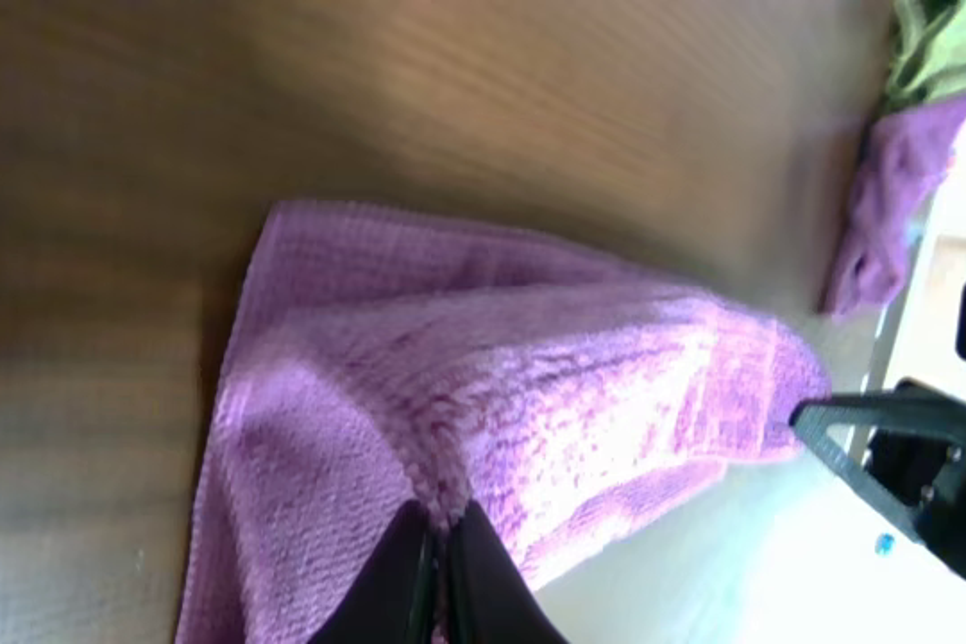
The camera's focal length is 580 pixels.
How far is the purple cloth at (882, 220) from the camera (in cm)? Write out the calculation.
Actual size ≈ 18.5 cm
Opposite edges: (845, 314), (929, 105)
Apparent size = √((929 − 845)² + (314 − 105)²) = 225 px
Distance = focal length × actual size / apparent size = 580 × 18.5 / 225 = 47.7 cm
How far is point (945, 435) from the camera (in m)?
0.253
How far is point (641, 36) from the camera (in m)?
0.210
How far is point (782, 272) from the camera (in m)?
0.405
